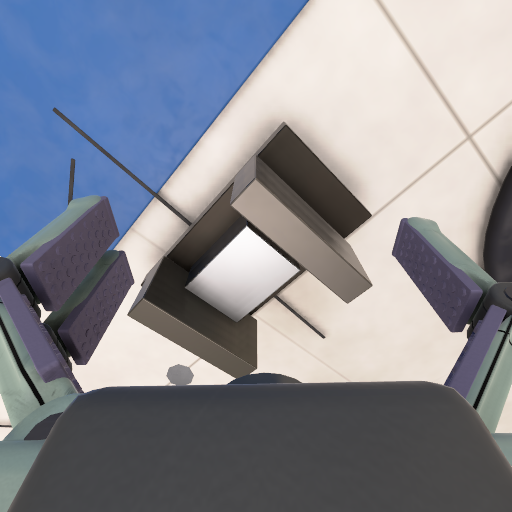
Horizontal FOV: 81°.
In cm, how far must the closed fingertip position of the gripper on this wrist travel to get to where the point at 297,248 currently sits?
16.3

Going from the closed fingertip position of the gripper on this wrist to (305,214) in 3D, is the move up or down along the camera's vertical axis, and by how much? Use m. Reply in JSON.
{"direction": "up", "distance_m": 0.035}

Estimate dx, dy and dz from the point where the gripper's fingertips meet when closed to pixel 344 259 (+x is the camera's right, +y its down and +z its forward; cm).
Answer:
(8.7, 1.1, 16.6)

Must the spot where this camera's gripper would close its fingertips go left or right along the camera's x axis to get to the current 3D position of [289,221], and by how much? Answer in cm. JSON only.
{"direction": "right", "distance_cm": 3.0}

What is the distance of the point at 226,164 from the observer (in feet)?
1.35

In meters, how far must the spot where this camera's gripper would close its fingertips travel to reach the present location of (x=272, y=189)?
0.15

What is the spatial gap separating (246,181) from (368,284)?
0.17m

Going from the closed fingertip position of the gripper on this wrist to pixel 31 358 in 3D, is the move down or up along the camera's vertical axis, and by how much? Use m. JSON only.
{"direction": "down", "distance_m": 0.026}

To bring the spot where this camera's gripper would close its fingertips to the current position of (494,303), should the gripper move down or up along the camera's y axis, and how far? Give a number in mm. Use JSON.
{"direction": "down", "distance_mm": 21}

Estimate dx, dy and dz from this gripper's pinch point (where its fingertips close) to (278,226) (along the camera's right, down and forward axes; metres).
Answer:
(0.020, -0.020, 0.147)

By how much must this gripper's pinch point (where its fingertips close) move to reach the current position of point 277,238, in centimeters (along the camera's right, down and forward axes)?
(1.9, -0.9, 15.3)

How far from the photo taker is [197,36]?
33.2 centimetres

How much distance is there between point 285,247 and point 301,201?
0.08m

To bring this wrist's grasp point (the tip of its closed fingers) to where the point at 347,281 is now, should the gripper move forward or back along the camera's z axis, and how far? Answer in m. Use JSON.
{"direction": "forward", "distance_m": 0.179}

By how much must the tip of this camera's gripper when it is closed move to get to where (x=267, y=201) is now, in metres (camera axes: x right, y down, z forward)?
(0.009, -0.041, 0.134)

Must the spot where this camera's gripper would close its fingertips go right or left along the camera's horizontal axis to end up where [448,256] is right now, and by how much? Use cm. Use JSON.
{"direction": "right", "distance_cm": 6.4}

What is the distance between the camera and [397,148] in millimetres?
402

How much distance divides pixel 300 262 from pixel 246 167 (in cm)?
11.7

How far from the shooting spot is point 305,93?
0.37m

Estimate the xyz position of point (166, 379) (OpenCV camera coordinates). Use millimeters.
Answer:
(-194, 267, 648)
